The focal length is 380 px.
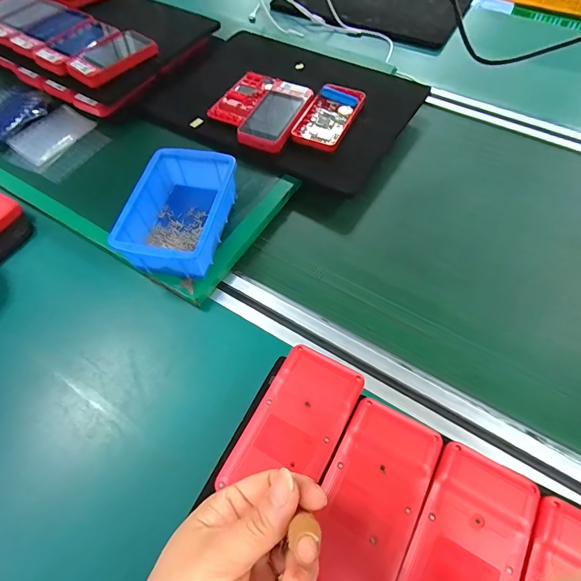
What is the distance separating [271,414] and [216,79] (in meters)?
0.571

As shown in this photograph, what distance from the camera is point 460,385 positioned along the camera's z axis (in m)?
0.408

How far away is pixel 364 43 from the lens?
704 millimetres

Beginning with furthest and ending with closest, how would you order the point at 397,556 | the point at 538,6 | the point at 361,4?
the point at 538,6
the point at 361,4
the point at 397,556

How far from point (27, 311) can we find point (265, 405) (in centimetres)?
40.2

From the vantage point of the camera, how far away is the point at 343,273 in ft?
1.506

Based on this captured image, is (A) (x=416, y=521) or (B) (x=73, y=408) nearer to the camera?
(A) (x=416, y=521)

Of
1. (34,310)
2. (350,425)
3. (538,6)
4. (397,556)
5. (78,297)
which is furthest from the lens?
(538,6)

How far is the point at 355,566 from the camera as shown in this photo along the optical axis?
0.235m

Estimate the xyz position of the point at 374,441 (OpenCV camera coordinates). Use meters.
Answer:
(0.058, 0.105, 0.267)

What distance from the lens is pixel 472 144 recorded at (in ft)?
1.874

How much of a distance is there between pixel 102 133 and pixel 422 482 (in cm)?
59.0

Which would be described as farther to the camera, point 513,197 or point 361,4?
point 361,4

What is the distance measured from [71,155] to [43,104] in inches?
4.47

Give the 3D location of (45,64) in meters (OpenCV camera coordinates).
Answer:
(-0.365, -0.336, 0.572)

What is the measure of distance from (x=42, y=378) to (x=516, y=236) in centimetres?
70.2

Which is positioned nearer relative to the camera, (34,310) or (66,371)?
(34,310)

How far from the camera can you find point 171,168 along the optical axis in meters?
0.467

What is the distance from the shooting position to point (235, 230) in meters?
0.453

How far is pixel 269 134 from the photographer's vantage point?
0.507m

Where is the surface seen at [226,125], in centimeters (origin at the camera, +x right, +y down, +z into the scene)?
(-9.3, -23.7, 55.4)

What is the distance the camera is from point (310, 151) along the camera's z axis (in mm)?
511

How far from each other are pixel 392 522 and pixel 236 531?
110 mm
